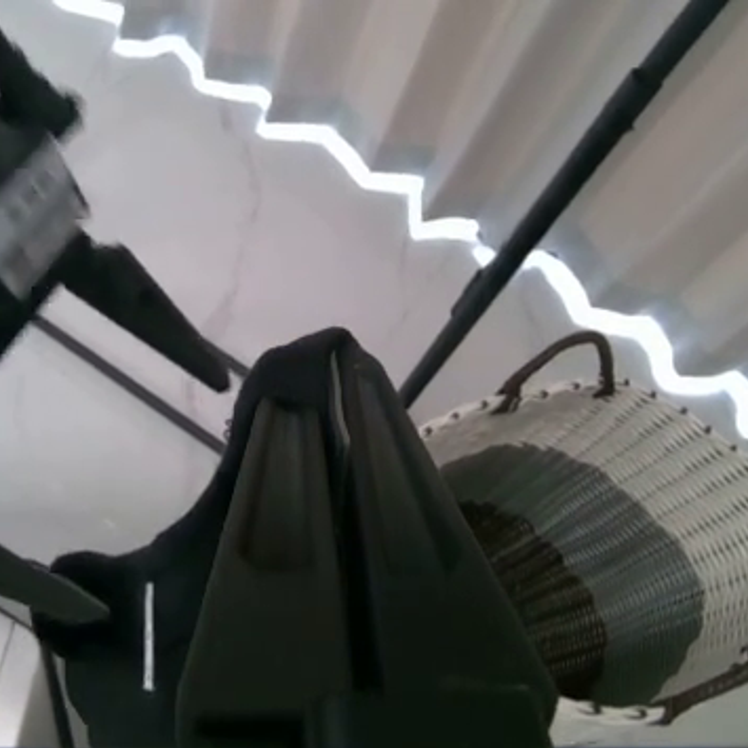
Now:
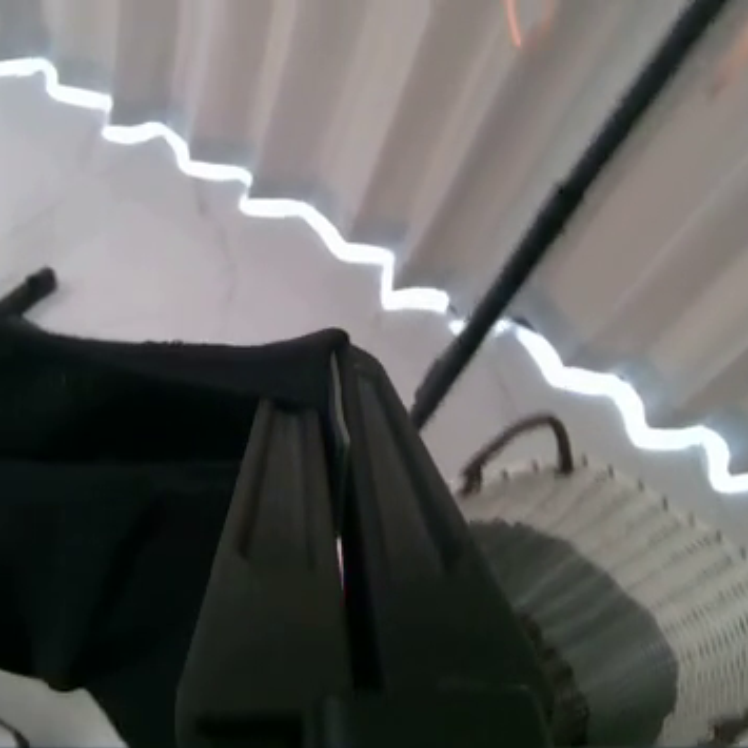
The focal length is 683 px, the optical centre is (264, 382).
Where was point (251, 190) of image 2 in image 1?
[269, 113]
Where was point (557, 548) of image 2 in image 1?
[588, 475]
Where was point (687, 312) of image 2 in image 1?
[728, 248]
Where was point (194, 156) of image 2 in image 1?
[209, 74]
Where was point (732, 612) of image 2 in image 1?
out of view
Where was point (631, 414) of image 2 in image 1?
[657, 357]
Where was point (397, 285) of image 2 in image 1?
[426, 216]
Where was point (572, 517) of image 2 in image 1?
[607, 441]
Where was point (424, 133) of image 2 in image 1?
[462, 50]
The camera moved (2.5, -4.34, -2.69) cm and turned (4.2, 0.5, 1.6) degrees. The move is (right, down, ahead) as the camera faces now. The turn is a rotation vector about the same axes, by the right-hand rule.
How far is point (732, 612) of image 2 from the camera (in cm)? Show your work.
Same point in image 1: out of view, so can't triangulate
Depth by eye ≈ 76.3 cm
